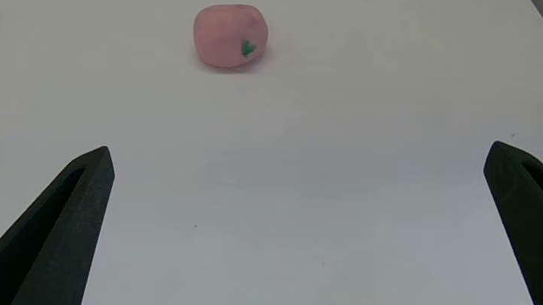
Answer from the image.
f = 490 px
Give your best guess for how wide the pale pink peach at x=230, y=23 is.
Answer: 0.062 m.
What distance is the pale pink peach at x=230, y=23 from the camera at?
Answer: 0.399 m.
